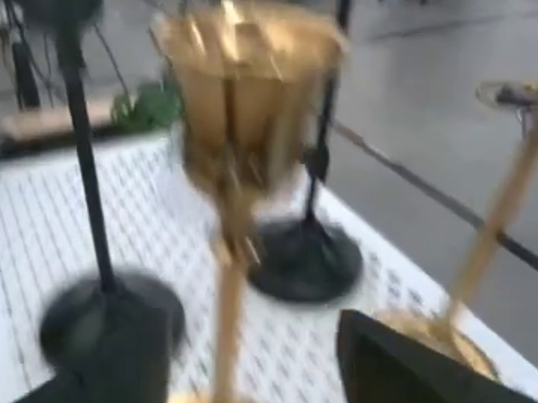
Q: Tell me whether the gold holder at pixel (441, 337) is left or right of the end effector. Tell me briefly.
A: Confirmed: right.
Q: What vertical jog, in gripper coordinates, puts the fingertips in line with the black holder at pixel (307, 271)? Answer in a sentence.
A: Move 4.6 cm down.
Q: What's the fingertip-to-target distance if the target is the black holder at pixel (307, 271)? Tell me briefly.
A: 15.2 cm.
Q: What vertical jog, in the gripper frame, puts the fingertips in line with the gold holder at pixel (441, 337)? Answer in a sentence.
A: You need 5.3 cm down.
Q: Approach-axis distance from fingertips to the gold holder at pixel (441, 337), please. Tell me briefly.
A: Looks like 8.4 cm.
